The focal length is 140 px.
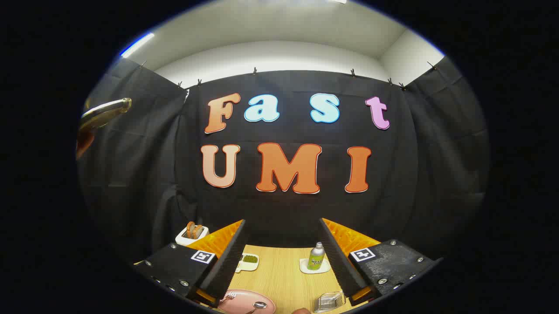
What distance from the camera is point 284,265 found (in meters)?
0.53

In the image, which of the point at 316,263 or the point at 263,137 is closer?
the point at 316,263

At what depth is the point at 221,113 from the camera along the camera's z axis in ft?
2.88

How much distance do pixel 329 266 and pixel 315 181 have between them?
0.54m

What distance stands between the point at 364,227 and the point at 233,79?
5.151 feet

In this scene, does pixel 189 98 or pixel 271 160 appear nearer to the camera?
pixel 271 160

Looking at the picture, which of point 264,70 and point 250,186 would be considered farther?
point 264,70

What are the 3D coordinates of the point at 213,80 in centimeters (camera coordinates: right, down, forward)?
(-59.9, -81.3, 92.4)

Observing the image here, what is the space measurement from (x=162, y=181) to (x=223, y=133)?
0.64 metres

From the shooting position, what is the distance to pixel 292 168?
803 millimetres

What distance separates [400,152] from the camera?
75.8 cm

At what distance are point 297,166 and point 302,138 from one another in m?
0.19

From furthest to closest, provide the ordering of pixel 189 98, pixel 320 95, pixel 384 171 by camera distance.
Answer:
pixel 189 98 → pixel 320 95 → pixel 384 171

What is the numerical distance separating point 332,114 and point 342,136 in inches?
6.93

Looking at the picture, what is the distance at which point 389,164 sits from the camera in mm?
766

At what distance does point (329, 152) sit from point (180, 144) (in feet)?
3.47

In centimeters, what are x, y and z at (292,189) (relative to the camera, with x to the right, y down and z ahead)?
(5.1, 17.7, 80.1)

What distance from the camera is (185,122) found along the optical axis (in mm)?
894

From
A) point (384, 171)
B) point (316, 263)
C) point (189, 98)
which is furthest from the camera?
point (189, 98)

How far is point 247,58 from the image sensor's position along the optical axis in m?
0.96

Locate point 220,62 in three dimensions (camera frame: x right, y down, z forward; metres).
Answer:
(-0.632, -1.152, 0.973)

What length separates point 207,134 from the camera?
2.890ft

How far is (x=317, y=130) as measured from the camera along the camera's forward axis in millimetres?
817
